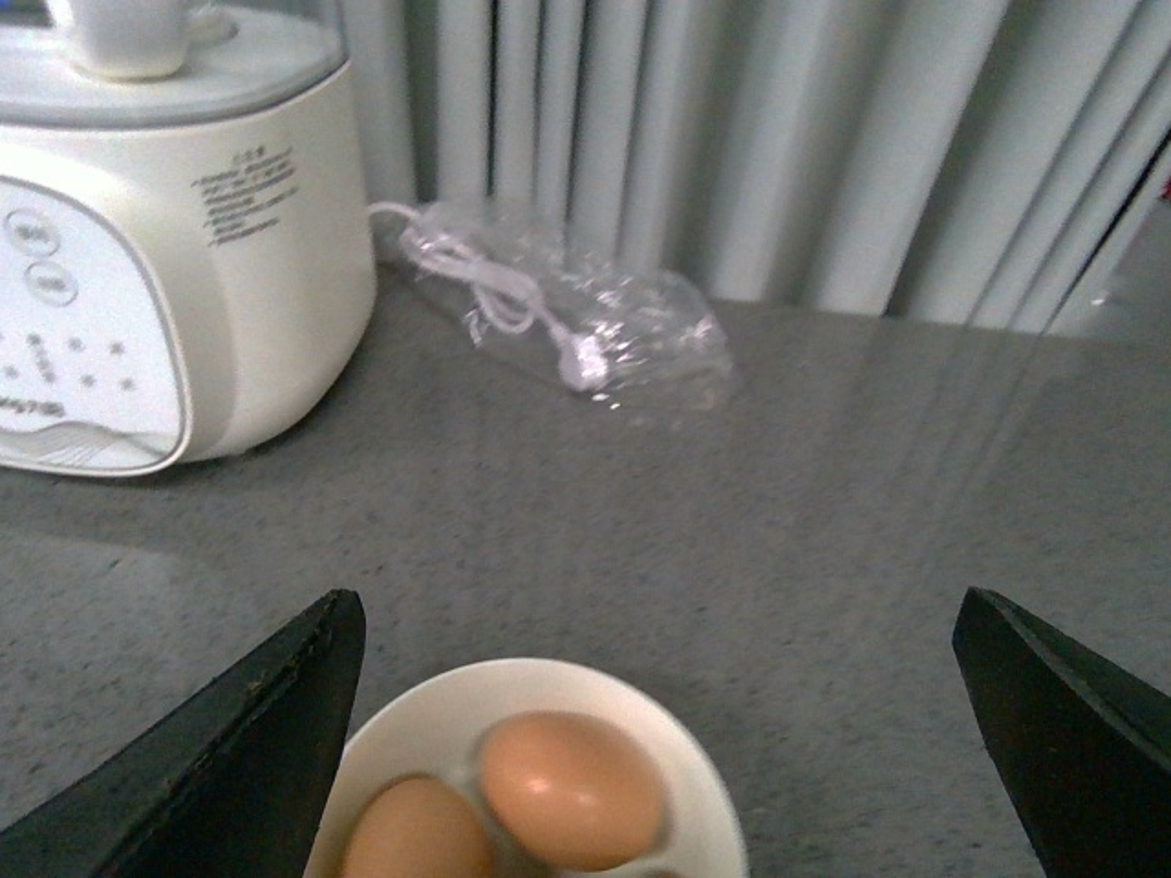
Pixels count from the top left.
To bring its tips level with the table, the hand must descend 169 millimetres.
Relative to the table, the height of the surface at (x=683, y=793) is 40 millimetres.
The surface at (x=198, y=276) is 114 millimetres above the table.
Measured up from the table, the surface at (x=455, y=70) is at 145 millimetres.
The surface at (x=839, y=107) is 147 millimetres above the table.
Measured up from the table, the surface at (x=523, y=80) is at 145 millimetres.
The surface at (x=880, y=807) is 0 millimetres above the table.
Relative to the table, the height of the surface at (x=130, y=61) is 182 millimetres.
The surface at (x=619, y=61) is 163 millimetres above the table.
